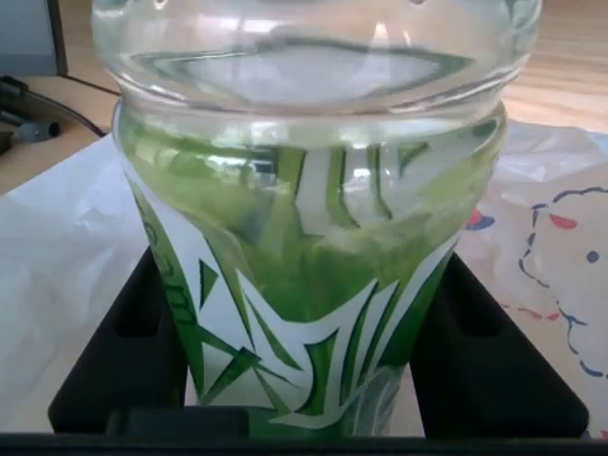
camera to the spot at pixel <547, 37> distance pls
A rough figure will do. About 32 centimeters.
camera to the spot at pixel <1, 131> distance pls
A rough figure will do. About 46 centimeters.
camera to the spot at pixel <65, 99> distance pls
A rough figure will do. About 47 centimeters.
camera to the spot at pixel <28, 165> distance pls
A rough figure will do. About 40 centimeters.
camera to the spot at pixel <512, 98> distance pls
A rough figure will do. About 35 centimeters.
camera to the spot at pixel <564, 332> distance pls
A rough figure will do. About 18 centimeters.
